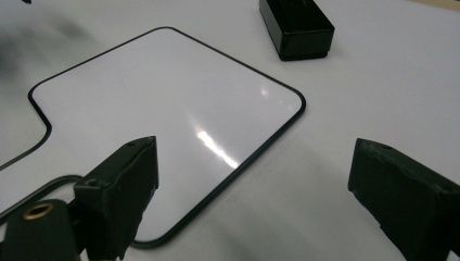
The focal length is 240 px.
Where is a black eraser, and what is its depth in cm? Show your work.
Pixel: (299, 25)
Edge pixels: (269, 30), (333, 30)
Apparent size = 333 - 269 = 64 px
True size ≈ 6.3 cm
Depth = focal length × true size / apparent size = 240 × 6.3 / 64 = 23.6 cm
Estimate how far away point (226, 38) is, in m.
0.26
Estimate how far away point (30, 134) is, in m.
0.19
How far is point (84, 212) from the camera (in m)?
0.06
